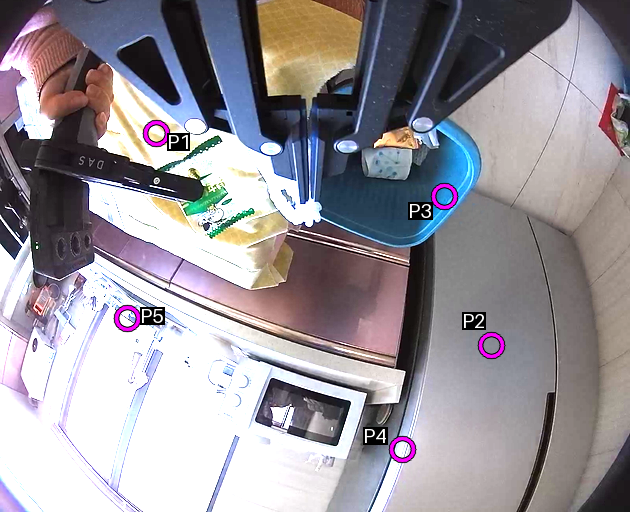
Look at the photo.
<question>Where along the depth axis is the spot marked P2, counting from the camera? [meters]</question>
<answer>Looks like 0.468 metres.</answer>
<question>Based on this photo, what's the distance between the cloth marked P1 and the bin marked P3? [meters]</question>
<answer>Just about 0.370 metres.</answer>
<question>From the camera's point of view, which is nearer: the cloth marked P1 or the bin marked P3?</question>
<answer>The cloth.</answer>
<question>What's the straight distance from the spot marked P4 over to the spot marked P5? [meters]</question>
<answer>Around 1.624 metres, point to point.</answer>
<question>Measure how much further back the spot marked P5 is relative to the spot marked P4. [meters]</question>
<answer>0.839 metres, approximately.</answer>
